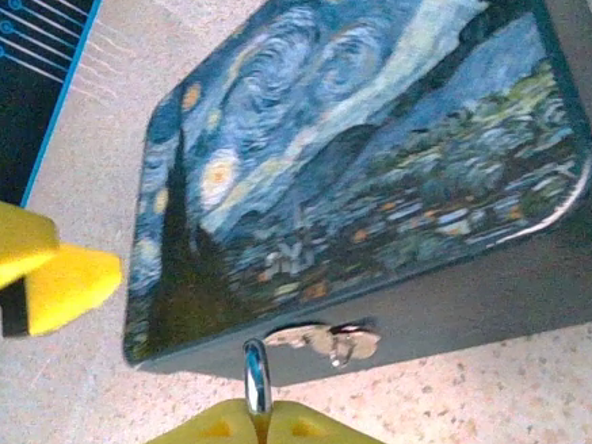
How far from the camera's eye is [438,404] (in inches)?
7.24

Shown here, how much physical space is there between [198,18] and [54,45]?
0.427 meters

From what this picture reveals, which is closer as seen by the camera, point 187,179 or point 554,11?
point 554,11

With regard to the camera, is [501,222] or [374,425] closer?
[501,222]

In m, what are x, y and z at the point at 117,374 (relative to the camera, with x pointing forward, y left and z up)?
(0.353, 0.123, -0.105)

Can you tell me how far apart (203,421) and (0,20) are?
0.811m

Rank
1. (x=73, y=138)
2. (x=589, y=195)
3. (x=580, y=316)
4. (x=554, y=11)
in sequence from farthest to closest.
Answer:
(x=73, y=138) → (x=580, y=316) → (x=554, y=11) → (x=589, y=195)

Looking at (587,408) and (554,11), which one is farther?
(587,408)

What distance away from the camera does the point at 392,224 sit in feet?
0.413

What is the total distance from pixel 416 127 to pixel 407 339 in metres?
0.069

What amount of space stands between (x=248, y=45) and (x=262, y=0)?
189 millimetres

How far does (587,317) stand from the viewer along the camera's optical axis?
15.3 centimetres

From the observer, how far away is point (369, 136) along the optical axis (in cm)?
14.1

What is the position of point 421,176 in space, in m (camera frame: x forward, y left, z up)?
(0.124, -0.029, 0.010)

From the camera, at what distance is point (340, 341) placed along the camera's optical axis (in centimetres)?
15.8

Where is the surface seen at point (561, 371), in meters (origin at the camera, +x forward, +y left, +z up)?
(0.160, -0.078, -0.044)

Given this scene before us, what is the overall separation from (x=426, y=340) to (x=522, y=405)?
0.034 metres

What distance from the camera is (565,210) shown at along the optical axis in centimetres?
10.0

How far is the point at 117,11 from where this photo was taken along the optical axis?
64.7 cm

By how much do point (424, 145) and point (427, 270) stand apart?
0.030 meters

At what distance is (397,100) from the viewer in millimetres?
138

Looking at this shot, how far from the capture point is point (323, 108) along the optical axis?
0.158 meters

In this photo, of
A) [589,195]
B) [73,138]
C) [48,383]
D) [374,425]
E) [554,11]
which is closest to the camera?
[589,195]
